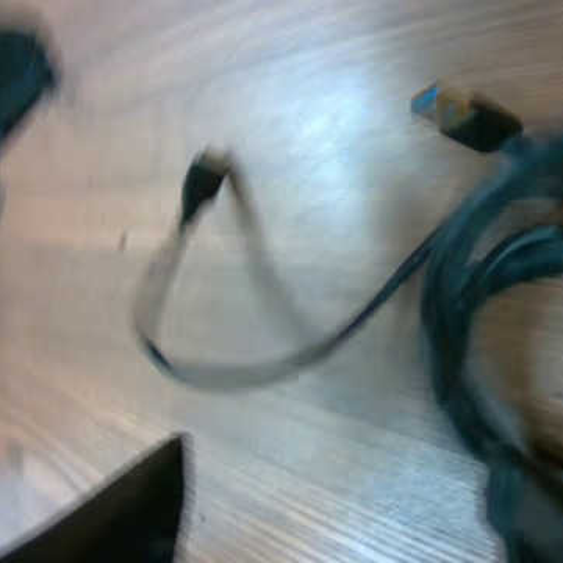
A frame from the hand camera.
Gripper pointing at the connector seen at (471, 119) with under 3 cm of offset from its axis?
no
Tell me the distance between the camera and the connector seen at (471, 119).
It's 20.2 cm away.
